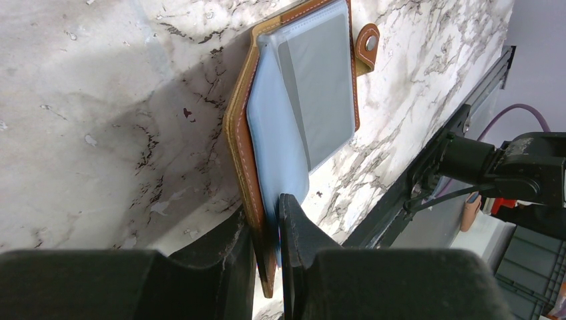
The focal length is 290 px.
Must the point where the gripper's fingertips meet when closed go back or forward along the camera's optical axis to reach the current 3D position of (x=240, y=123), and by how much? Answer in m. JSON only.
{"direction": "back", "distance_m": 0.048}

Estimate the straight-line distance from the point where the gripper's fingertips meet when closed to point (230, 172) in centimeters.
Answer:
2.9

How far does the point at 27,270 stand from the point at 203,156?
11.4 cm

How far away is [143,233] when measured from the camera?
13.4cm

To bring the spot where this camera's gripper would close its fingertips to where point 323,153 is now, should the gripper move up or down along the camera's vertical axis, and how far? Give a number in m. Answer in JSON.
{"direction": "up", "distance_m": 0.026}

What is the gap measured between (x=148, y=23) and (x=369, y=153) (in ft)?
0.718

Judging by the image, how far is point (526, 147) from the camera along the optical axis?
13.88 inches

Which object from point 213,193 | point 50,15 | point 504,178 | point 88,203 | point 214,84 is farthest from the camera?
point 504,178

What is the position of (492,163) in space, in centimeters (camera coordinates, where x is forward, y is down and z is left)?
(37.7, -0.1, -27.2)

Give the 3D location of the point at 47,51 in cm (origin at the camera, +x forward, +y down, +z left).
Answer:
(9.0, -3.5, 7.5)

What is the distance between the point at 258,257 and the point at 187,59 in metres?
0.088

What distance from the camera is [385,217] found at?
0.369m

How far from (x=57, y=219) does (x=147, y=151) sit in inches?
1.61

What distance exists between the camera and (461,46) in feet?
1.193

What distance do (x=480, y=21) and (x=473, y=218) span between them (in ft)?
2.068

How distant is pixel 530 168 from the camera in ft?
1.077

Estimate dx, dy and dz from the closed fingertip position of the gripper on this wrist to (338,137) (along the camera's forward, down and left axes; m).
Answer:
(0.057, -0.037, -0.044)

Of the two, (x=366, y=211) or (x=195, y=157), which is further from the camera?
(x=366, y=211)

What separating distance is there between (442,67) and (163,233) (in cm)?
35.1

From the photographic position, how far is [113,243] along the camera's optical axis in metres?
0.126

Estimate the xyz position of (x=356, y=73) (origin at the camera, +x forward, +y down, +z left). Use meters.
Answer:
(0.204, -0.064, -0.050)

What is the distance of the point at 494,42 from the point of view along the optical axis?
1.553ft

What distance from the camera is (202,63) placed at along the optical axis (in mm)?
127

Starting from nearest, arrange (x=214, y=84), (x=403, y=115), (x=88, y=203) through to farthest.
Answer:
1. (x=88, y=203)
2. (x=214, y=84)
3. (x=403, y=115)

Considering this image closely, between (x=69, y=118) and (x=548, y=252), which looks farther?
(x=548, y=252)

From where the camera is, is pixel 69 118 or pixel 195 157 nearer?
pixel 69 118

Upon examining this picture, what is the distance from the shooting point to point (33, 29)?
0.086 m
